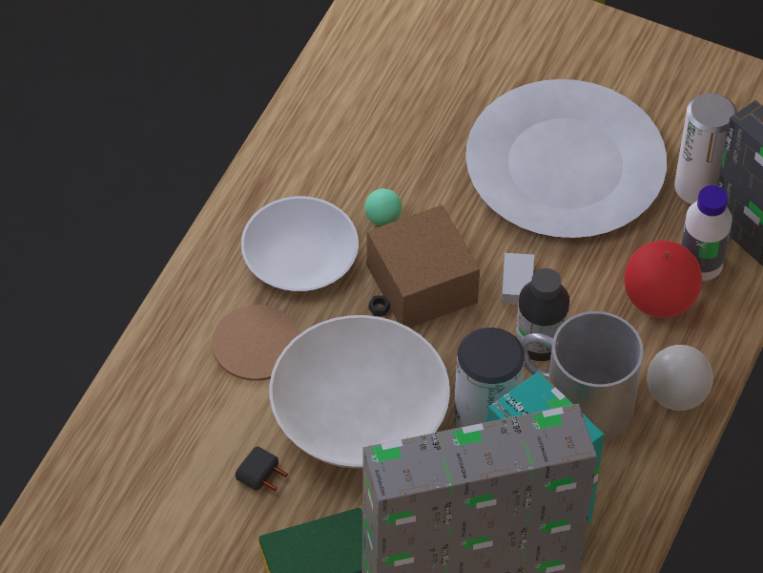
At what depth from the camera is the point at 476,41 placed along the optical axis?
2.939 m

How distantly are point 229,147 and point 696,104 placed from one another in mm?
1397

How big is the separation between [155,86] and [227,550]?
1624mm

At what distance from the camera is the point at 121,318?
3809 millimetres

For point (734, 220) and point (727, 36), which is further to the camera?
point (727, 36)

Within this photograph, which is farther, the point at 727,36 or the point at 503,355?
the point at 727,36

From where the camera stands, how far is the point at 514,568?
7.851 feet

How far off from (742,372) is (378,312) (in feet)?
1.252

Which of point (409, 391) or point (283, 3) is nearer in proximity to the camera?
point (409, 391)

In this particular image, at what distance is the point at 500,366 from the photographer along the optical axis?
253.9 cm

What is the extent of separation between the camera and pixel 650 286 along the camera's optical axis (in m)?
2.670

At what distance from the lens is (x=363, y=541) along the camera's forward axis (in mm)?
2390

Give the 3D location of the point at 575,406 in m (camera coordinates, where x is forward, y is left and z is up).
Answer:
(2.292, -0.171, -0.105)

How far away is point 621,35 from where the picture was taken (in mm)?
2947

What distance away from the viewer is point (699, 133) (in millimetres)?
2707

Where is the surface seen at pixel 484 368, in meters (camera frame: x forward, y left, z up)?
(2.537, -0.101, -0.079)

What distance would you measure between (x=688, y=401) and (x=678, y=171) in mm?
294
